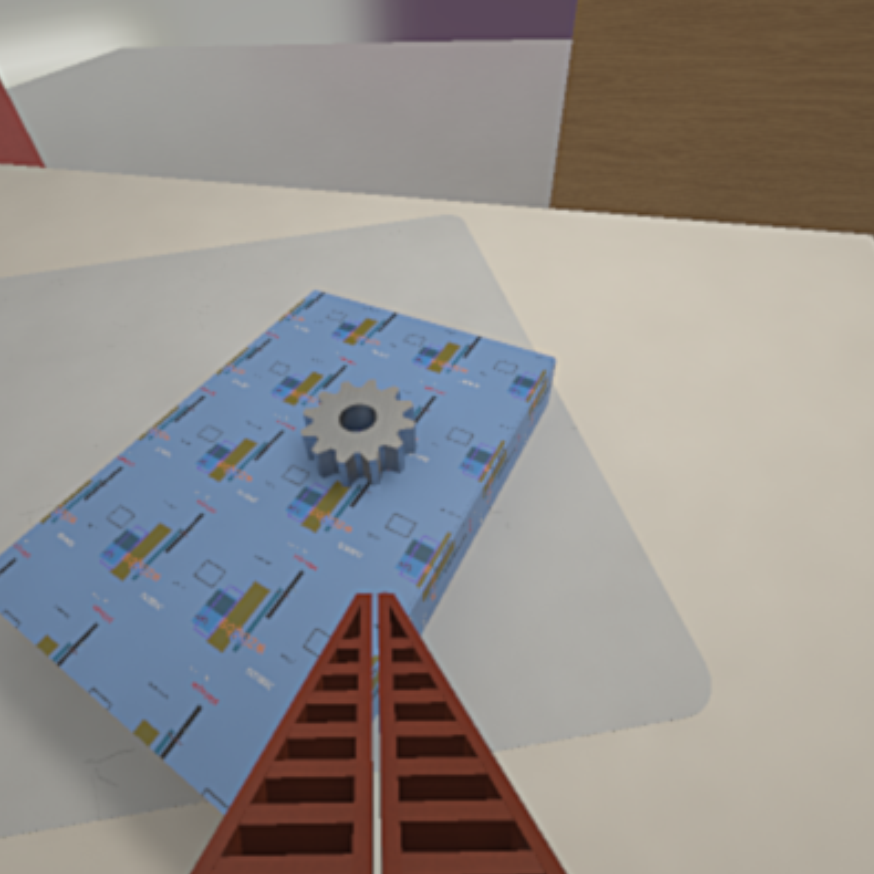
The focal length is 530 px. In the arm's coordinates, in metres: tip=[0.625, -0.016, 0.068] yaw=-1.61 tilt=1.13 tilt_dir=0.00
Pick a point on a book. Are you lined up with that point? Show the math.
Book: pixel (264, 540)
Spot straight below the gripper: (401, 734)
Gap right in the picture ≈ -0.046 m
Gap up in the picture ≈ 0.058 m
Picture right, in the arm's axes = (cos(yaw), sin(yaw)) = (cos(-1.61), sin(-1.61)) = (-0.039, -0.999)
Picture up, in the arm's axes = (-sin(yaw), cos(yaw)) = (0.999, -0.039)
Move = gap right × picture right + gap up × picture up = -0.046 × (-0.039, -0.999) + 0.058 × (0.999, -0.039) = (0.060, 0.044) m
Goal = tip + move = (0.625, -0.016) + (0.060, 0.044) = (0.685, 0.028) m
Length of the move = √(0.060² + 0.044²) = 0.074 m
Lined up (within 0.02 m)? 0.074 ≥ 0.02, so no
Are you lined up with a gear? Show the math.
Gear: pixel (359, 448)
Spot straight below the gripper: (401, 734)
Gap right in the picture ≈ -0.009 m
Gap up in the picture ≈ 0.088 m
Picture right, in the arm's axes = (cos(yaw), sin(yaw)) = (cos(-1.61), sin(-1.61)) = (-0.039, -0.999)
Picture up, in the arm's axes = (-sin(yaw), cos(yaw)) = (0.999, -0.039)
Move = gap right × picture right + gap up × picture up = -0.009 × (-0.039, -0.999) + 0.088 × (0.999, -0.039) = (0.088, 0.006) m
Goal = tip + move = (0.625, -0.016) + (0.088, 0.006) = (0.713, -0.010) m
Length of the move = √(0.088² + 0.006²) = 0.088 m
Lined up (within 0.02 m)? 0.088 ≥ 0.02, so no
